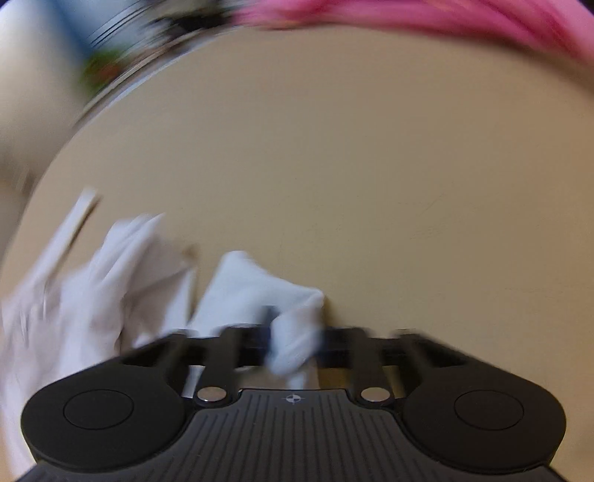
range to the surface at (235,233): 26.1 cm.
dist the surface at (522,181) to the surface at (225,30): 184.7 cm.
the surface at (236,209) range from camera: 27.9 cm.
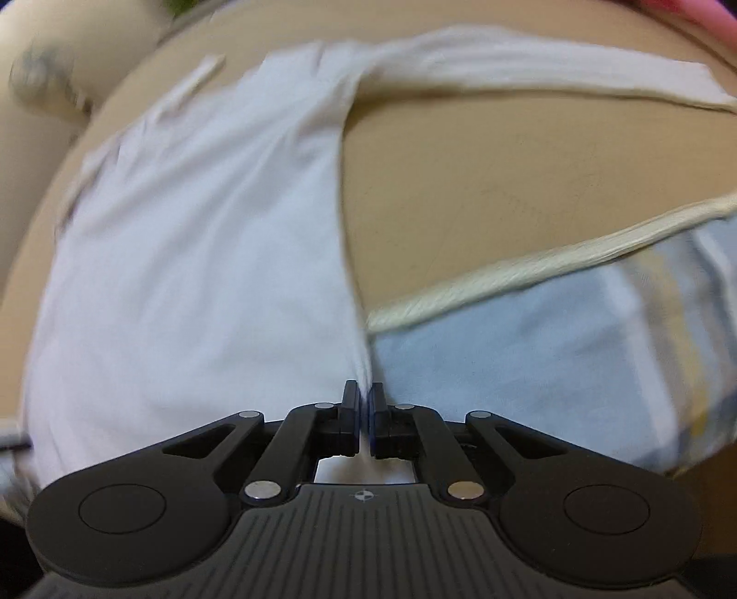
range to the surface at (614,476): 5.2 cm.
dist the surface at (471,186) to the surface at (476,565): 19.9 cm.
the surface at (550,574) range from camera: 3.5 cm.
